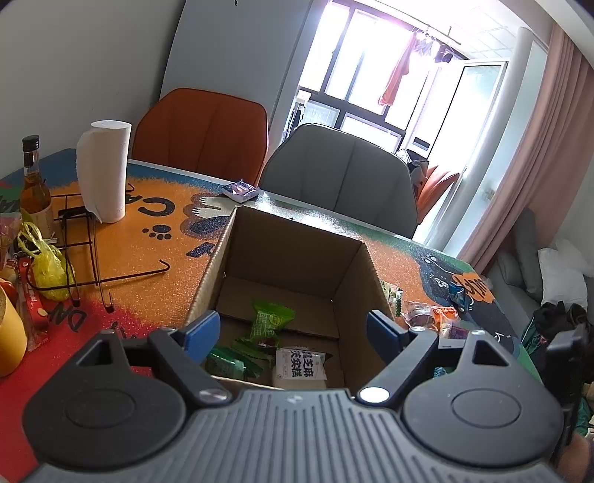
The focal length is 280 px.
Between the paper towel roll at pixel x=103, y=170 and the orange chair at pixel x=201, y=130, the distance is 60.5cm.
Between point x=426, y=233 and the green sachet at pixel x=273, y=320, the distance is 207.2cm.
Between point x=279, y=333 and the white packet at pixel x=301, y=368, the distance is 7.0cm.
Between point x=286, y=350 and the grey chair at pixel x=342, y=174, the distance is 64.5cm.
